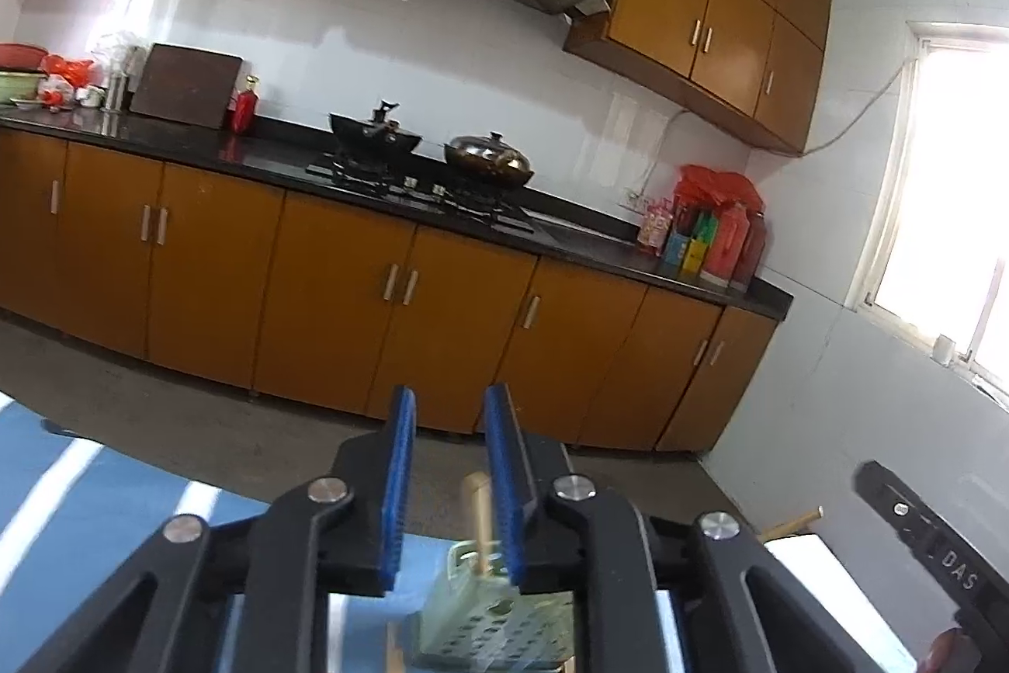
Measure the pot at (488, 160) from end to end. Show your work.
Physical size ≈ 28.4 cm
Edges: (444, 148), (530, 167)
Apparent size = √((530 − 444)² + (167 − 148)²) = 88 px
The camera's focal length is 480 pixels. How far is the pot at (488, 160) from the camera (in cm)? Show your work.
Distance from the camera = focal length × physical size / apparent size = 480 × 28.4 / 88 = 154.9 cm
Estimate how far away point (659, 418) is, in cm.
168.5
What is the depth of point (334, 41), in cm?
159.2
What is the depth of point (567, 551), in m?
0.070
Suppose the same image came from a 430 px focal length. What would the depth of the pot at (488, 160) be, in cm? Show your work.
Distance from the camera = focal length × physical size / apparent size = 430 × 28.4 / 88 = 138.8 cm
